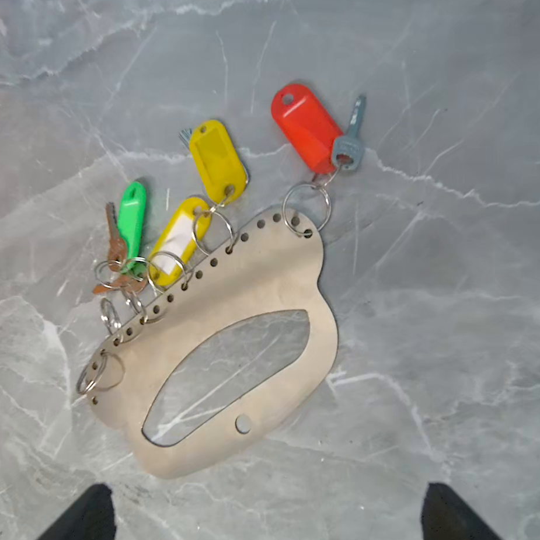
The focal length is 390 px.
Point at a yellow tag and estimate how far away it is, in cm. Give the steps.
Pixel: (217, 160)
Opposite edges: (198, 171), (237, 153)
Apparent size = √((237 - 198)² + (171 - 153)²) = 43 px
Real size ≈ 2.2 cm
Depth = focal length × real size / apparent size = 390 × 2.2 / 43 = 20.0 cm
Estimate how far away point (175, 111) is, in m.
0.227
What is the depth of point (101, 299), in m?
0.227
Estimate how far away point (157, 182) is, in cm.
22.4
